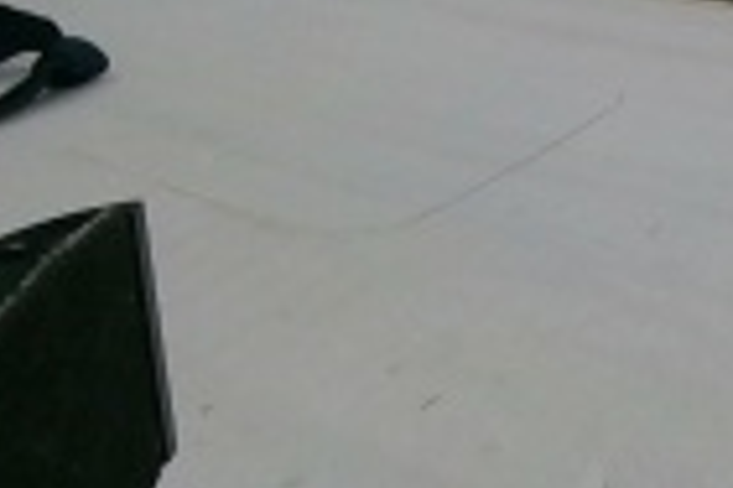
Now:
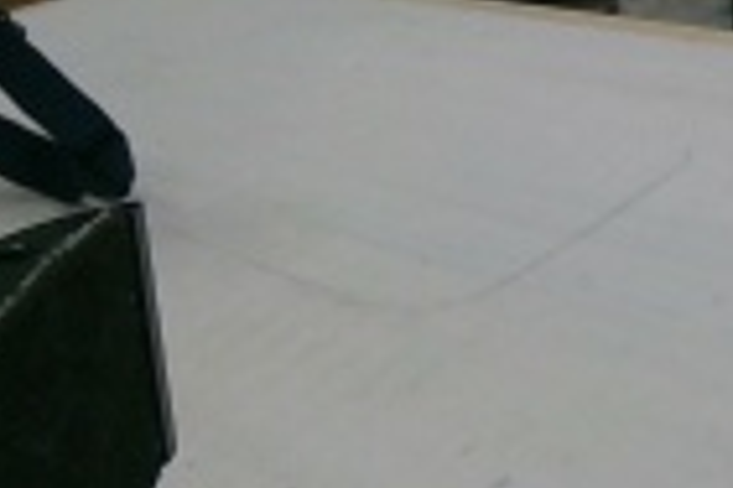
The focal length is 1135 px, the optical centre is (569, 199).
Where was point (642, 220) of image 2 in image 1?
[575, 157]
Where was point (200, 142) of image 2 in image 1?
[111, 71]
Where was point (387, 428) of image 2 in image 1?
[310, 348]
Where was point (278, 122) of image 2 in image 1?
[195, 54]
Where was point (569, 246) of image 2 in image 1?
[500, 179]
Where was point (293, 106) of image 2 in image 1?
[211, 40]
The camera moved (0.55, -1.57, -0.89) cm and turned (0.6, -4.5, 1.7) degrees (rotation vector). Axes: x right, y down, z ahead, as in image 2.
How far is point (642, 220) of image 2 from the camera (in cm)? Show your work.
Match in image 1: (575, 157)
Lens distortion: small
Without the rotation = (575, 157) rotated by (-0.6, 4.5, -1.7) degrees = (663, 167)
Shift in y = 167 - 220 = -53 px
Pixels from centre = 167 - 199 = -32 px
Depth = (focal length * move down - pixels from centre * move ahead) / shift = (1135 * (-1.57) - (-32) * (-0.89)) / (-53) = (-1781.95 - 28.48) / (-53) = -1810.43 / (-53) = 34.2 cm
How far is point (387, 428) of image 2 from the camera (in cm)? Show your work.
Match in image 1: (310, 348)
Lens distortion: small
Without the rotation = (310, 348) rotated by (-0.6, 4.5, -1.7) degrees = (407, 364)
Shift in y = 364 - 428 = -64 px
Pixels from centre = 364 - 199 = 165 px
Depth = (focal length * move down - pixels from centre * move ahead) / shift = (1135 * (-1.57) - 165 * (-0.89)) / (-64) = (-1781.95 - (-146.85)) / (-64) = -1635.1 / (-64) = 25.5 cm
